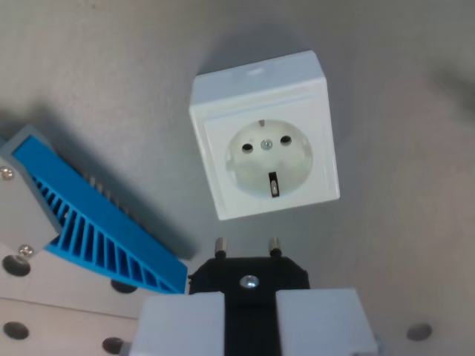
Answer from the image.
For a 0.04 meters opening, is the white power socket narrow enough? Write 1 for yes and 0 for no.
0
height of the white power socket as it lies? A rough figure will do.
0.05 meters
